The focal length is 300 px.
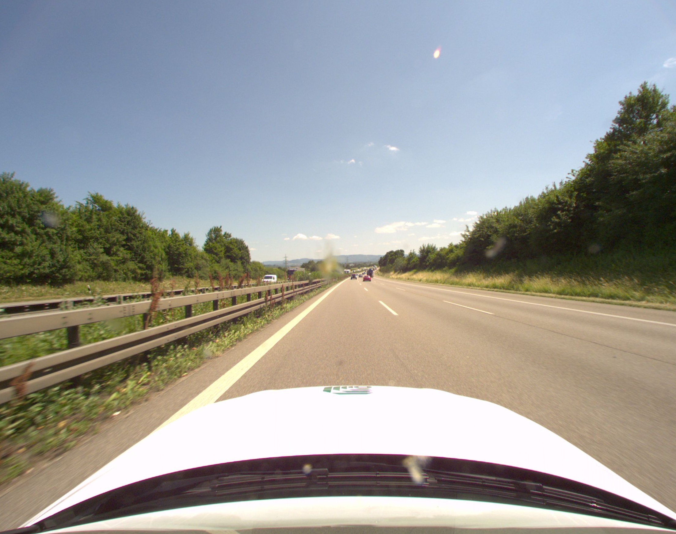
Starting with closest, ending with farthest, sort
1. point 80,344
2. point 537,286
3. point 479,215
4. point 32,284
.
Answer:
1. point 80,344
2. point 537,286
3. point 32,284
4. point 479,215

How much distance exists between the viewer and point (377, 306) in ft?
47.2

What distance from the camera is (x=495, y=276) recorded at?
34553mm

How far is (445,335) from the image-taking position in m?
7.38

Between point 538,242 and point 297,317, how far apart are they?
30476mm

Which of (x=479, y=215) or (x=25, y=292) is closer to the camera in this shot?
(x=25, y=292)

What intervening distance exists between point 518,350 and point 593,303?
12.4 m

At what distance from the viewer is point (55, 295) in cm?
2603

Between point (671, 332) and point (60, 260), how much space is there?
3904 cm

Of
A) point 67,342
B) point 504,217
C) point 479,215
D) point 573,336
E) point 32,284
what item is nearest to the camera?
point 67,342

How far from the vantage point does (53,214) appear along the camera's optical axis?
27563 millimetres

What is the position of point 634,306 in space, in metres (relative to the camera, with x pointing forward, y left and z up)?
(13.05, -13.31, -1.77)

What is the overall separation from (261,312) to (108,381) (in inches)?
266

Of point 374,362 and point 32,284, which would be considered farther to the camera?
point 32,284

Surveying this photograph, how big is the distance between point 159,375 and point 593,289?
76.0ft

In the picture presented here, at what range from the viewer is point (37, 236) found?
2651cm

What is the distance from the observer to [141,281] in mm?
39047

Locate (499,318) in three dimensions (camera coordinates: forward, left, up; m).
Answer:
(10.15, -5.60, -1.76)

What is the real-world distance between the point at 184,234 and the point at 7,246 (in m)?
30.4

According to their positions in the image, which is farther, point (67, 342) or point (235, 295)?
point (235, 295)

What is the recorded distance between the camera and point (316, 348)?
20.4 feet

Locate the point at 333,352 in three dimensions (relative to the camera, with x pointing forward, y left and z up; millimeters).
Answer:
(5893, 94, -1677)

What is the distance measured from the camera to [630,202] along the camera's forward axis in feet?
74.3
